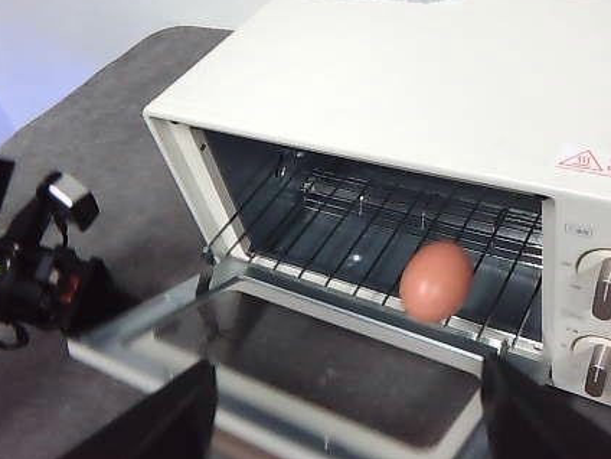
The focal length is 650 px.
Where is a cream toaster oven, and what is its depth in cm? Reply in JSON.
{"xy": [451, 67], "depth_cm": 42.4}
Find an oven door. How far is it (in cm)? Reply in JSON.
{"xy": [309, 383], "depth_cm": 50.9}
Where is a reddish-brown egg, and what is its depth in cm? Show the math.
Pixel: (435, 280)
Endpoints: (416, 321), (455, 243)
Span in the image = √((455 - 416)² + (321 - 243)²) = 87 px
Physical span ≈ 5.9 cm
Distance from the camera = focal length × physical span / span in the image = 650 × 5.9 / 87 = 44.1 cm
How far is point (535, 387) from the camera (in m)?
0.11
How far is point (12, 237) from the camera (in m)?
0.50
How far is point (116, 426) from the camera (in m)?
0.09
